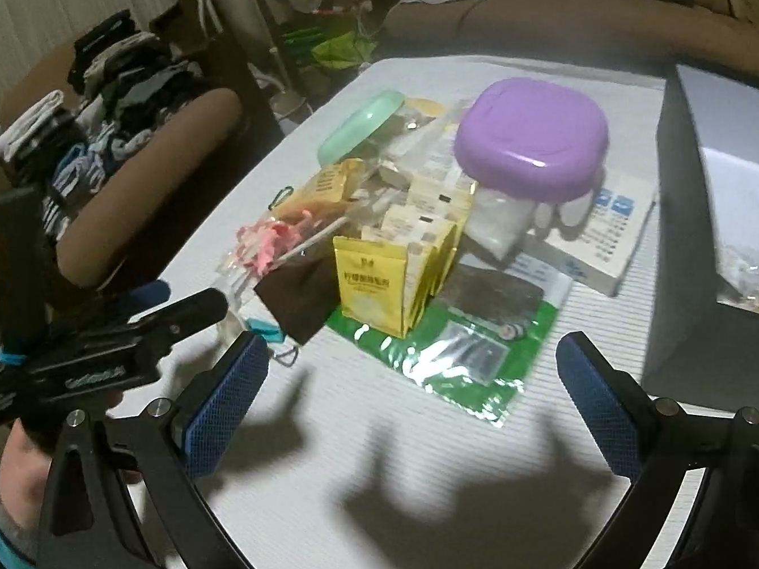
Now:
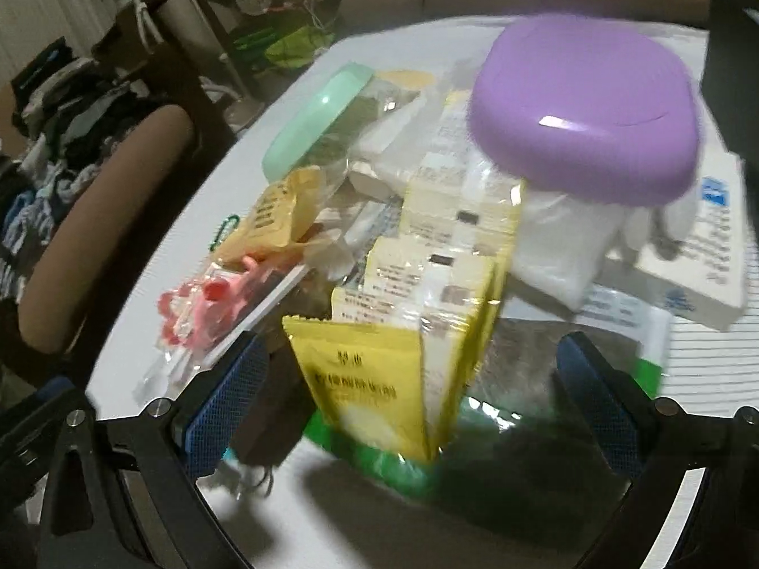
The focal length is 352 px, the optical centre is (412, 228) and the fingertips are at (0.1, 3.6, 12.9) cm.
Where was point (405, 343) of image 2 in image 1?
[398, 254]
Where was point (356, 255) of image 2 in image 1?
[377, 218]
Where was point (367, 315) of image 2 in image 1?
[380, 240]
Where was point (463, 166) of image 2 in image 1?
[446, 170]
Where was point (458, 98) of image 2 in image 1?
[452, 128]
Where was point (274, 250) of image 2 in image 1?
[327, 206]
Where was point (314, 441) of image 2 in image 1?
[331, 328]
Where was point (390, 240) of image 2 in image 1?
[399, 206]
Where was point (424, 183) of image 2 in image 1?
[423, 177]
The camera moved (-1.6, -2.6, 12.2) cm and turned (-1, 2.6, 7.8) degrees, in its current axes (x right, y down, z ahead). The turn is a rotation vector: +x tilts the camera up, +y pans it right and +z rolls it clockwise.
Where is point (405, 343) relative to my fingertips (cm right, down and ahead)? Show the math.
Match in image 1: (398, 254)
Lens distortion: small
Without the rotation = (398, 254) rotated by (1, -2.6, -7.8) degrees = (385, 251)
Disparity in y = 251 - 343 = -92 px
Pixels from centre = 251 - 228 = 23 px
Depth = (focal length · move down - pixels from centre · move ahead) / disparity = (352 · (-2.6) - 23 · 12.2) / (-92) = (-915.2 - 280.6) / (-92) = -1195.8 / (-92) = 13.0 cm
Right of the camera ≈ -0.3 cm
Down from the camera ≈ 4.4 cm
From the fingertips = (right, down, depth) - fingertips = (-0.3, 4.4, 13.0) - (0.1, 3.6, 12.9) = (-0.4, 0.8, 0.1) cm
Would closing now pinch that exact spot? yes
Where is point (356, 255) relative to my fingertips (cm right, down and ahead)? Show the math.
Match in image 1: (377, 218)
Lens distortion: small
Without the rotation = (377, 218) rotated by (1, -2.6, -7.8) degrees = (359, 218)
Disparity in y = 218 - 255 = -37 px
Pixels from centre = 218 - 228 = -10 px
Depth = (focal length · move down - pixels from centre · move ahead) / disparity = (352 · (-2.6) - (-10) · 12.2) / (-37) = (-915.2 - (-122)) / (-37) = -793.2 / (-37) = 21.4 cm
Right of the camera = (x - centre x) · depth / focal length = (356 - 412) · 21.4 / 352 = -3.4 cm
Down from the camera = (y - centre y) · depth / focal length = (255 - 228) · 21.4 / 352 = 1.6 cm
From the fingertips = (right, down, depth) - fingertips = (-3.4, 1.6, 21.4) - (0.1, 3.6, 12.9) = (-3.5, -2.0, 8.5) cm
Would closing now pinch that exact spot? no
